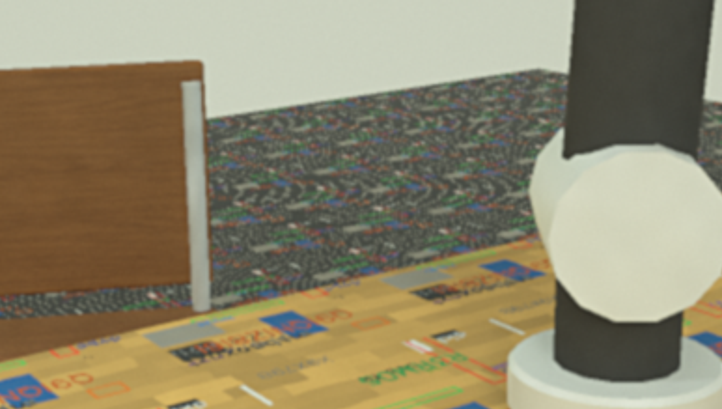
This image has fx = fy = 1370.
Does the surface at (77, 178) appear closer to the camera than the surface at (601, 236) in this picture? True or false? False
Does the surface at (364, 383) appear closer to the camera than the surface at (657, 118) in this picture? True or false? False
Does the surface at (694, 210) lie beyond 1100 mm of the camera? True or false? False
